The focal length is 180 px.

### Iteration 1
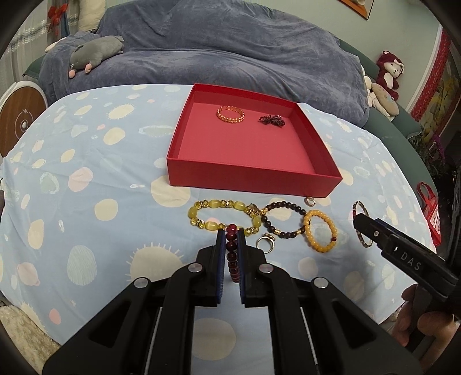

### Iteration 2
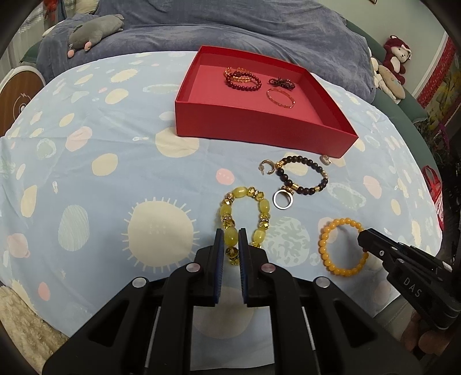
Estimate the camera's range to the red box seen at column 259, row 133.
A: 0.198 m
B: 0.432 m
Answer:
A
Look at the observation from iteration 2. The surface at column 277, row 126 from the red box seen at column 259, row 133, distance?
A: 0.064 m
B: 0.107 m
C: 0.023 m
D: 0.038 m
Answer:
C
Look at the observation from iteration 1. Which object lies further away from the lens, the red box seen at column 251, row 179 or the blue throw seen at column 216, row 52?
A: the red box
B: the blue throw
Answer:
B
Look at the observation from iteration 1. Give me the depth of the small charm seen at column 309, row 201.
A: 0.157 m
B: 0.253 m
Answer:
B
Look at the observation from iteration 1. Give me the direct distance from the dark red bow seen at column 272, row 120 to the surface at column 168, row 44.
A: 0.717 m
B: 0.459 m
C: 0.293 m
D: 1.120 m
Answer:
D
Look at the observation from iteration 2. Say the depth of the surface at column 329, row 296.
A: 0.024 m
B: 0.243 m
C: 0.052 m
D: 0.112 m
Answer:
C
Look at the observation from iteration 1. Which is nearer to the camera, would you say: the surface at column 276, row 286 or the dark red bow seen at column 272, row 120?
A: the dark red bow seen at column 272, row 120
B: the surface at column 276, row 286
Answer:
B
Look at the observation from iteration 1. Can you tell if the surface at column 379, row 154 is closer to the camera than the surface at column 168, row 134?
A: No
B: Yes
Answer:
A
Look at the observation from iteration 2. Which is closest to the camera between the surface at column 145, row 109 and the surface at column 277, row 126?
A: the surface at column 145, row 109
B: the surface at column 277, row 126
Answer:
B
